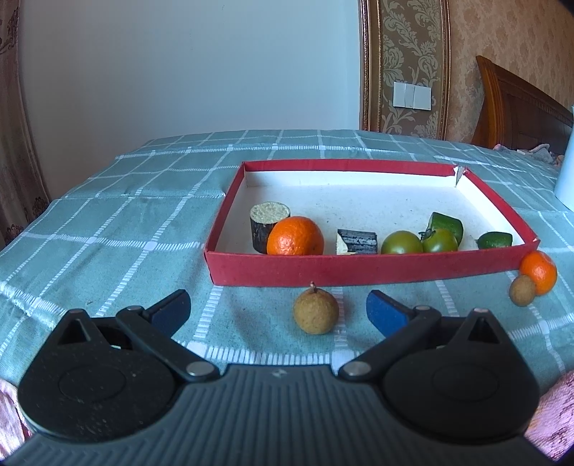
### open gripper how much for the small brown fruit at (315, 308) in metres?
The width of the small brown fruit at (315, 308) is 0.028 metres.

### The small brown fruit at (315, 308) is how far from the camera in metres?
Relative to the camera, the small brown fruit at (315, 308) sits at a depth of 0.146 metres.

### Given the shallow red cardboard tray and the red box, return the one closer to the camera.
The nearer to the camera, of the shallow red cardboard tray and the red box, is the shallow red cardboard tray.

